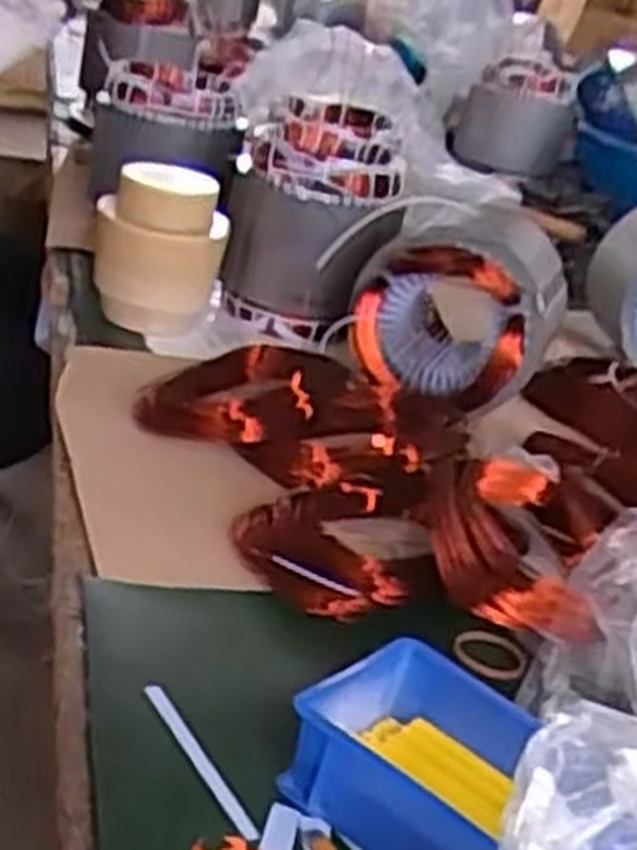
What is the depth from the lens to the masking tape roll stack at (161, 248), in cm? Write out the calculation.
Edges: (158, 162), (158, 336)
Physical size across the line of sight ≈ 15.1 cm
Apparent size = 336 - 162 = 174 px
Focal length ≈ 1160 px
Distance from the camera = focal length * physical size / apparent size = 1160 * 15.1 / 174 = 100.7 cm
